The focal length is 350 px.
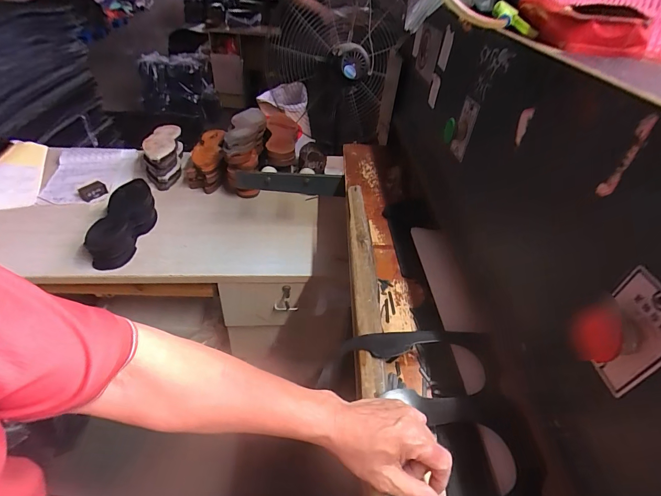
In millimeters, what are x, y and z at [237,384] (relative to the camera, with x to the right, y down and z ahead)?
(-92, 135, 345)

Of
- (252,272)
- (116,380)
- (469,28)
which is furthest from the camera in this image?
(252,272)

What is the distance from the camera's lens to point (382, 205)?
800mm

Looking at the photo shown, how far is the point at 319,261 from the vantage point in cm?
92.3

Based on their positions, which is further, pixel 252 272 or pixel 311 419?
pixel 252 272

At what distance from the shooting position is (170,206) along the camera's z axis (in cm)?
109.0

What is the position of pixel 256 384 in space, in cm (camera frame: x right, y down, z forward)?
(-7.6, 13.9, 35.3)

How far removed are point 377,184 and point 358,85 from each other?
0.816 metres

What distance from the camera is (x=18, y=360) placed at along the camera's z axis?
0.230 metres

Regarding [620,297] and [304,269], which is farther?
[304,269]

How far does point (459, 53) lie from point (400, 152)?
356 millimetres

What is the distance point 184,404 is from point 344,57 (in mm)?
1367

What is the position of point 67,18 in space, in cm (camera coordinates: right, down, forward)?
(-157.8, -137.8, 207.7)

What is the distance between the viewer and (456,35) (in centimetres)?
63.6

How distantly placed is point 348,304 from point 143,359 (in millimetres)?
621

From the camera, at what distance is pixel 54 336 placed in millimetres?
253

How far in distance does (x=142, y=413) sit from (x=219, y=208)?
0.876 meters

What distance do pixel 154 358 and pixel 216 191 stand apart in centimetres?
93.8

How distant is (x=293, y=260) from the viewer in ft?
3.022

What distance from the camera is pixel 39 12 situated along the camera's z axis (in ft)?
6.073

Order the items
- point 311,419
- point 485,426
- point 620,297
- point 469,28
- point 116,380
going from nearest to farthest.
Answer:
point 620,297
point 116,380
point 311,419
point 485,426
point 469,28

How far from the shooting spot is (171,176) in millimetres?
1184

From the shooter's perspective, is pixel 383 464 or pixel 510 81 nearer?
pixel 383 464
